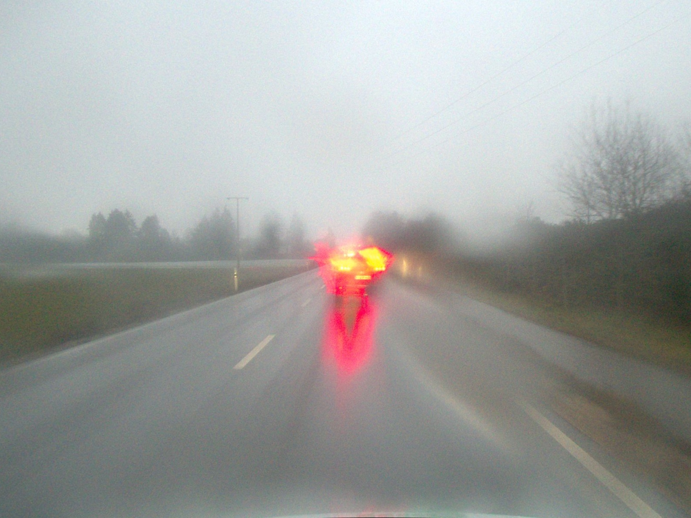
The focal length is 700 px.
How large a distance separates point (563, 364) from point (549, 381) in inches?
42.7

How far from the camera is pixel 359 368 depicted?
2134cm

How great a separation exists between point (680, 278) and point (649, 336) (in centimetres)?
158

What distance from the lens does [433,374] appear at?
9.13 meters

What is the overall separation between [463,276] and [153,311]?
30.2 meters

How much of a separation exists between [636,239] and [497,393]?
1602cm

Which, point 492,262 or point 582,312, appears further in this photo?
point 492,262

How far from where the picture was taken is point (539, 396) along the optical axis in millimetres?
7473

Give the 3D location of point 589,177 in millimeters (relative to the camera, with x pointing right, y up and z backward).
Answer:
(9917, 3150, -27930)

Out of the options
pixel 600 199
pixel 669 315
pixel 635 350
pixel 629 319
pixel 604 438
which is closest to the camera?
pixel 604 438

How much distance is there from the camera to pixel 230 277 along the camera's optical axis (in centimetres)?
3452

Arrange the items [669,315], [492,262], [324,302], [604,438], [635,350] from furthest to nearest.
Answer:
1. [492,262]
2. [324,302]
3. [669,315]
4. [635,350]
5. [604,438]

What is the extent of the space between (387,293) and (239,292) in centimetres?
1448

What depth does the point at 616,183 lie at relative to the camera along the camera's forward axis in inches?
1029

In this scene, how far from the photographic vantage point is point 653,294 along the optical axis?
16938mm

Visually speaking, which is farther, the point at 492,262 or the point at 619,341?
the point at 492,262

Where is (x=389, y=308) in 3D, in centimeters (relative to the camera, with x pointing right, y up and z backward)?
(136, -146, -2140)

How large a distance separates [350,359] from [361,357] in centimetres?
39

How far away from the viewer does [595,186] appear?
26652mm

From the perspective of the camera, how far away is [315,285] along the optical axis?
21.4 meters

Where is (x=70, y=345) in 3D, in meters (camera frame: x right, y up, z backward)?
(-5.46, -1.64, -14.10)

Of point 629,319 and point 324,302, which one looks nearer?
point 629,319

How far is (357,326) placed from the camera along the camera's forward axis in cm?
2146
